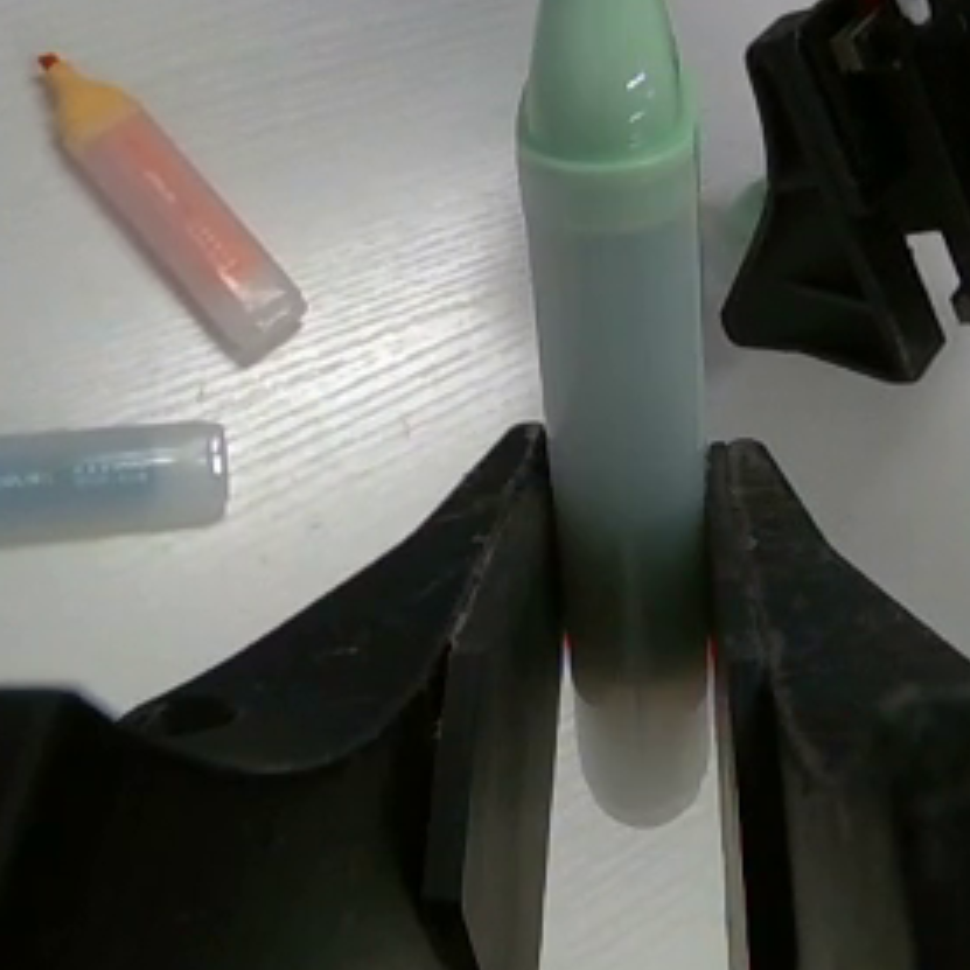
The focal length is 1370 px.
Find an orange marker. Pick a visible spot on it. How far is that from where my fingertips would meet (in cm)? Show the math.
Where the fingertips would meet: at (638, 460), depth ≈ 14.9 cm
Orange marker: at (134, 166), depth ≈ 37.1 cm
Ahead = object depth - fingertip depth = 37.1 - 14.9 = 22.2 cm
Right of the fingertips ≈ -14.6 cm
Down from the fingertips ≈ -5.5 cm
Distance = √(ahead² + right² + down²) = √(22.2² + (-14.6)² + (-5.5)²) = 27.1 cm
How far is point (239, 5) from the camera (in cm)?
41.5
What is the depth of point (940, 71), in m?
0.330
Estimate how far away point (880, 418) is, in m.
0.440
